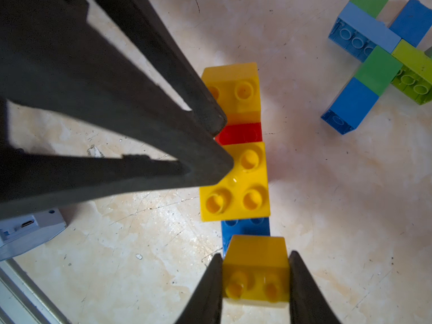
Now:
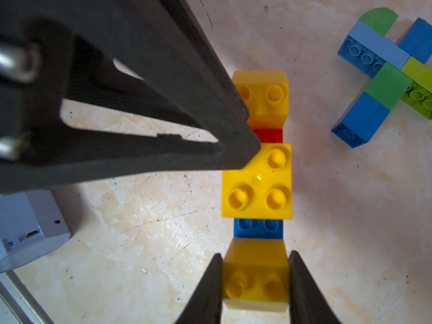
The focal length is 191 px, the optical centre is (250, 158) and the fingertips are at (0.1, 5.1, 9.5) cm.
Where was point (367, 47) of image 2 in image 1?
[357, 30]
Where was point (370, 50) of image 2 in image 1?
[361, 33]
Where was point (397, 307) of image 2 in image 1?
[381, 287]
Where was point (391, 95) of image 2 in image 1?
[381, 80]
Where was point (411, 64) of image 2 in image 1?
[402, 47]
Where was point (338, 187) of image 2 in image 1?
[327, 174]
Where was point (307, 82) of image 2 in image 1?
[297, 67]
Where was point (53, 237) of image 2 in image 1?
[48, 227]
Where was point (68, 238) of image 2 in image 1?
[64, 227]
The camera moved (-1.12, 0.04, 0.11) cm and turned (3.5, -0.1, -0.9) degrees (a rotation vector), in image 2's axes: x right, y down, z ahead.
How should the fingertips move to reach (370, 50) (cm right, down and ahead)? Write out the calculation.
In image 1: (361, 33)
Lens distortion: small
With the camera's turn undone = (361, 33) rotated by (-3.5, 0.1, 0.9) degrees = (359, 51)
Shift in x = 359 - 370 = -11 px
Pixels from centre = 359 - 250 = 109 px
Depth = (focal length * move right - pixels from centre * move ahead) / shift = (191 * (-1.12) - 109 * 0.11) / (-11) = (-213.92 - 11.99) / (-11) = -225.91 / (-11) = 20.5 cm
Right of the camera ~ 12.9 cm
Down from the camera ~ -10.8 cm
From the fingertips = (right, down, depth) - fingertips = (12.9, -10.8, 20.5) - (0.1, 5.1, 9.5) = (12.8, -15.9, 11.0) cm
Would closing now pinch that exact spot? no
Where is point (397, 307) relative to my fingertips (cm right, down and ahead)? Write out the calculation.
In image 1: (381, 287)
Lens distortion: small
With the camera's turn undone = (381, 287) rotated by (-3.5, 0.1, 0.9) degrees = (385, 307)
Shift in x = 385 - 397 = -12 px
Pixels from centre = 385 - 250 = 135 px
Depth = (focal length * move right - pixels from centre * move ahead) / shift = (191 * (-1.12) - 135 * 0.11) / (-12) = (-213.92 - 14.85) / (-12) = -228.77 / (-12) = 19.1 cm
Right of the camera ~ 14.7 cm
Down from the camera ~ 14.0 cm
From the fingertips = (right, down, depth) - fingertips = (14.7, 14.0, 19.1) - (0.1, 5.1, 9.5) = (14.6, 8.9, 9.6) cm
Would closing now pinch that exact spot? no
